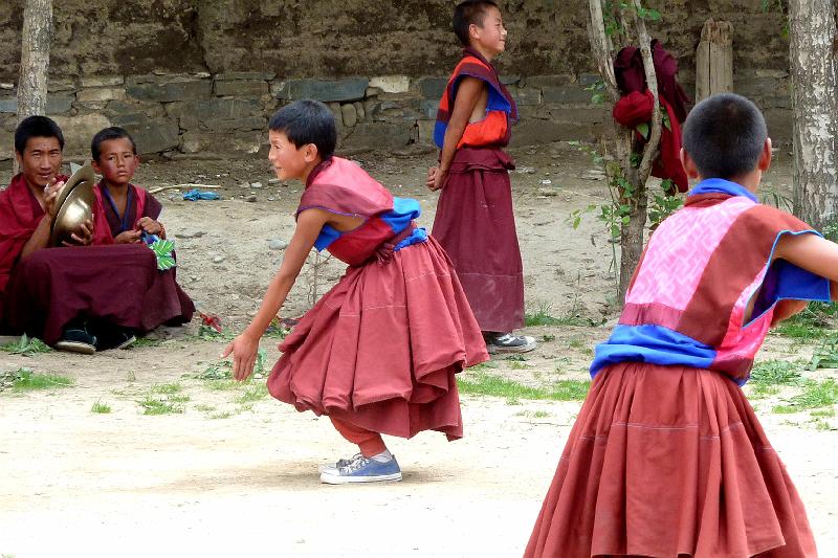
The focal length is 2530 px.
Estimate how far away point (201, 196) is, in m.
18.953
